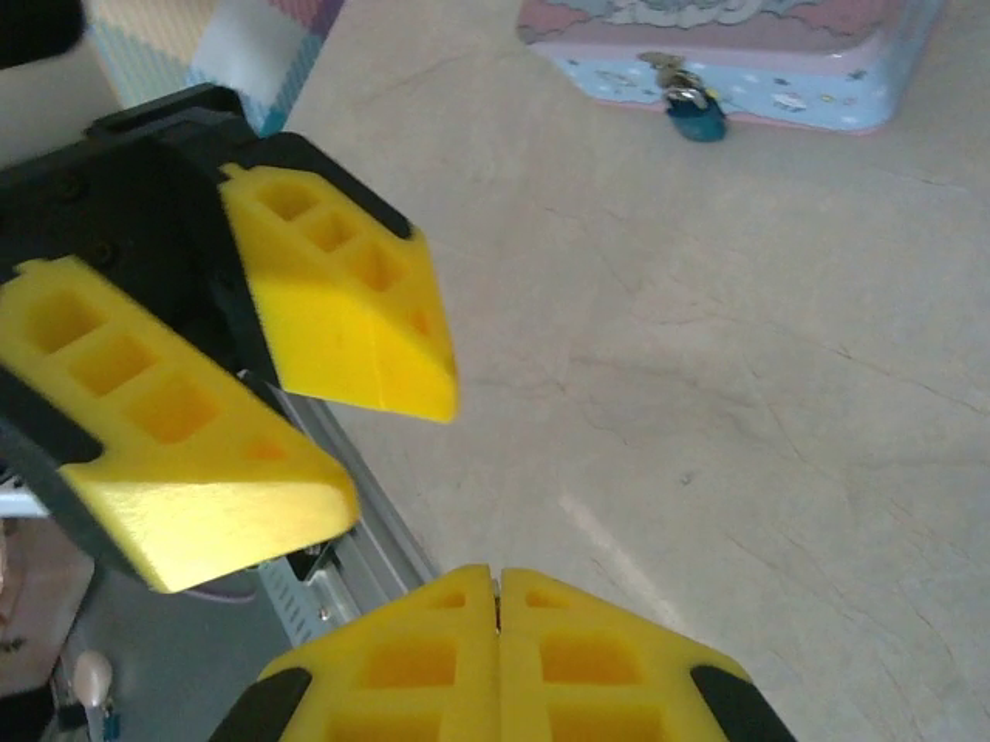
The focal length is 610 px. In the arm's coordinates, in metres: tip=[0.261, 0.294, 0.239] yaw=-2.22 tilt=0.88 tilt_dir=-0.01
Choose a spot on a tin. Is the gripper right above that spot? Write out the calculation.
Tin: at (743, 70)
Where the gripper would land: (792, 530)
Offset right in the image: about 0.013 m (as if seen from straight overhead; perspective puts the point's pixel left of the landing spot)
Offset up in the image: about 0.193 m
Image right, in the arm's axes = (cos(yaw), sin(yaw)) = (cos(-2.22), sin(-2.22)) = (-0.605, -0.797)
Image up, in the arm's axes = (-sin(yaw), cos(yaw)) = (0.797, -0.605)
Move = offset right * image right + offset up * image up = 0.013 * (-0.605, -0.797) + 0.193 * (0.797, -0.605) = (0.146, -0.127) m
Goal = tip + move = (0.261, 0.294) + (0.146, -0.127) = (0.407, 0.167) m
Distance to move = sqrt(0.146^2 + (-0.127)^2) = 0.194 m
Lined up (within 0.02 m)? 0.194 >= 0.02, so no
